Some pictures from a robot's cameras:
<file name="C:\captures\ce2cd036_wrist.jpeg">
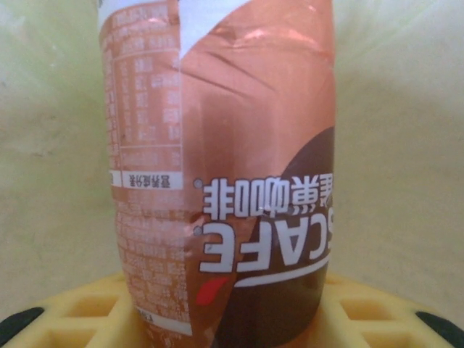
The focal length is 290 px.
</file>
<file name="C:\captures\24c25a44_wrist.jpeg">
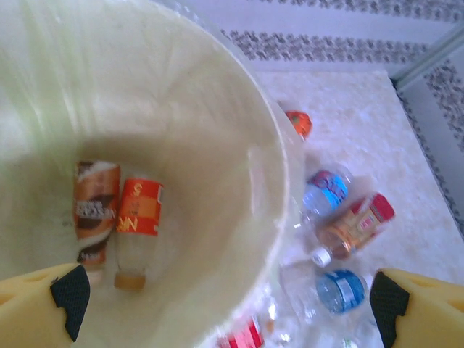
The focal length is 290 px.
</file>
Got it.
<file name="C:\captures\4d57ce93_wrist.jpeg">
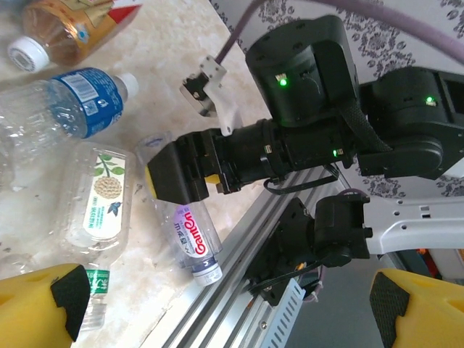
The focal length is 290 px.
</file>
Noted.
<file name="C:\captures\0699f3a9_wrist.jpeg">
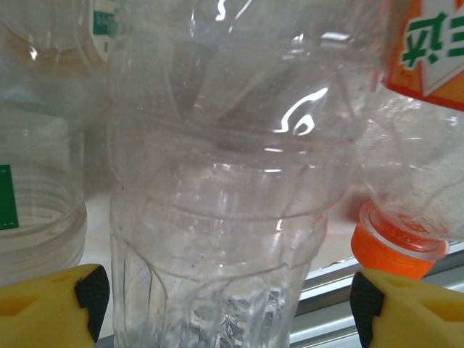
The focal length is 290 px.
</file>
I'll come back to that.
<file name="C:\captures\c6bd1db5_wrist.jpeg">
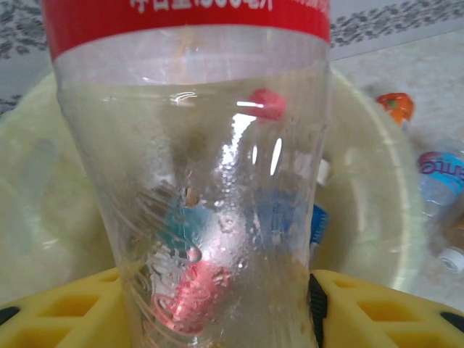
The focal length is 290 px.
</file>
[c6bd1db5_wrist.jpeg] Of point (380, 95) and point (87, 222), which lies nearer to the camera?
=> Point (87, 222)
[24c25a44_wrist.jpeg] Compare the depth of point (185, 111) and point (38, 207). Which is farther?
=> Point (38, 207)
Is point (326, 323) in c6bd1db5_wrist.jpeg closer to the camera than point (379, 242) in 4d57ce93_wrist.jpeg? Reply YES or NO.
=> YES
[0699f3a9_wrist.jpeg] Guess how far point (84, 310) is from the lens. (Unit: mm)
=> 81 mm
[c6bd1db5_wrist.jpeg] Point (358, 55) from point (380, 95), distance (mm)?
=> 100 mm
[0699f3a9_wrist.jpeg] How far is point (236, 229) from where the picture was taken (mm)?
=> 121 mm
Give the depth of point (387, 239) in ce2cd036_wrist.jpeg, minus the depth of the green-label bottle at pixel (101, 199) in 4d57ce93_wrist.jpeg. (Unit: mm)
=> -72 mm
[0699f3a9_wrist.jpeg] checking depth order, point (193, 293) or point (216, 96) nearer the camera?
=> Point (216, 96)
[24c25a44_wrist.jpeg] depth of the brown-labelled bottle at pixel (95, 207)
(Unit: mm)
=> 367 mm
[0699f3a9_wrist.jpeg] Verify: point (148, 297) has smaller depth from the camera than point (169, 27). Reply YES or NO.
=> NO
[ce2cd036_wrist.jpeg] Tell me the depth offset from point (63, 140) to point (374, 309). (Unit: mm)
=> -100 mm
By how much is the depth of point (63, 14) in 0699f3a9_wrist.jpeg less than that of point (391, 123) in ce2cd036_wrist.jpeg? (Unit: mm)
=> 88 mm
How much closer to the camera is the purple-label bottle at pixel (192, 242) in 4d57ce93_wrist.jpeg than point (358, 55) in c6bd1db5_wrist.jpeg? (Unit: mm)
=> 261 mm
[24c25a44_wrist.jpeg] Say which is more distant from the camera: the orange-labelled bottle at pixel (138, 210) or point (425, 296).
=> The orange-labelled bottle at pixel (138, 210)
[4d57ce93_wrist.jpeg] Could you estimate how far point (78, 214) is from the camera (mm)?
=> 238 mm
